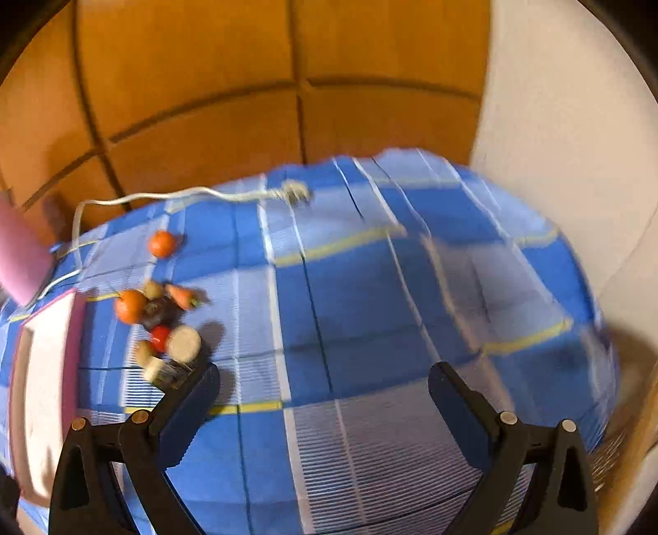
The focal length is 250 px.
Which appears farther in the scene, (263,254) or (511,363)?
(263,254)

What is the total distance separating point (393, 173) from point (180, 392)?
17.45 inches

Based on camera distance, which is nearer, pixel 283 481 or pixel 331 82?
pixel 283 481

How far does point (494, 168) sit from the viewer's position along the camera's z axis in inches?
17.62

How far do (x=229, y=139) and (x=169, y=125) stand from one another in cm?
11.7

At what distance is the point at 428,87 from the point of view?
1.204 ft

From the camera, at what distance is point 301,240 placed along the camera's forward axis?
0.286m

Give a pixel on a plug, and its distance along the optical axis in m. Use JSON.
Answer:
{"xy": [294, 191], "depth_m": 0.340}

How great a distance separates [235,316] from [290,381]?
8.7cm

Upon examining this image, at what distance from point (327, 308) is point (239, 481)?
17.2 cm

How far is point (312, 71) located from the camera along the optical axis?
0.322 metres

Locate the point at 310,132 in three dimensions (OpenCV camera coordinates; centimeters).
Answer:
(-3.1, -23.8, 40.3)

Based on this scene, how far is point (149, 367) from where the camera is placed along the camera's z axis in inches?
6.43

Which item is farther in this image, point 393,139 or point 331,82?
point 393,139

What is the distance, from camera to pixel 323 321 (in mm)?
229

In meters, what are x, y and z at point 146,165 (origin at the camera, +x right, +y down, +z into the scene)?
(-0.331, -0.195, 0.353)

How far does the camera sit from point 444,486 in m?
0.120

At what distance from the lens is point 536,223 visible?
0.327m
